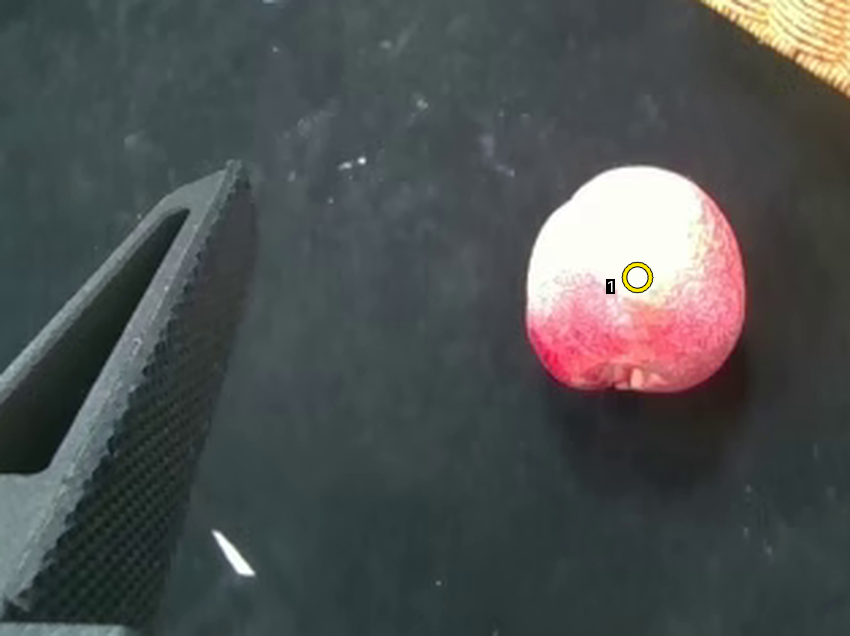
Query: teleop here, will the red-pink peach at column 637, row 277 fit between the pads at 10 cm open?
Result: yes
